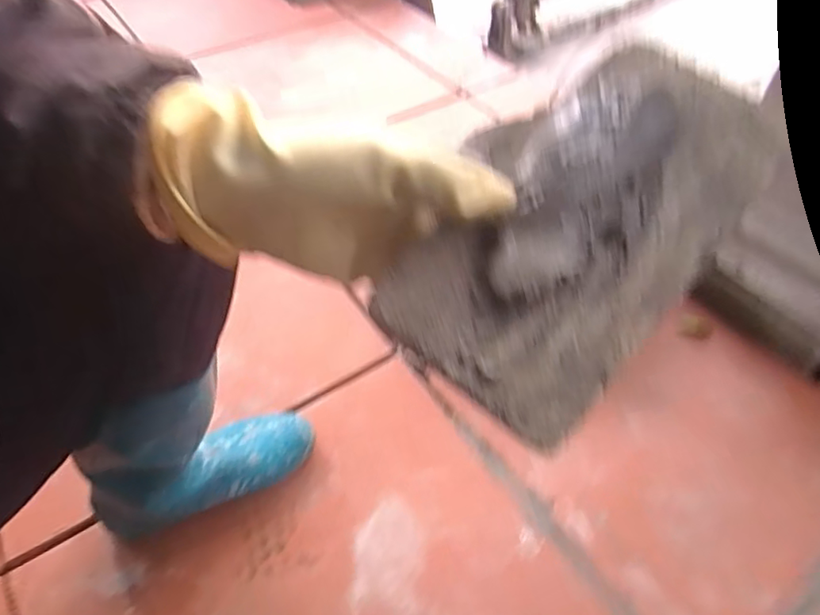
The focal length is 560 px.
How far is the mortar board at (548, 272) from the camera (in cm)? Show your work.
Opposite edges: (691, 66), (449, 381)
Physical size ≈ 17.5 cm
Size in the image = sqrt((691 - 449)^2 + (381 - 66)^2) = 397 px
Distance from the camera = focal length * physical size / size in the image = 560 * 17.5 / 397 = 24.7 cm
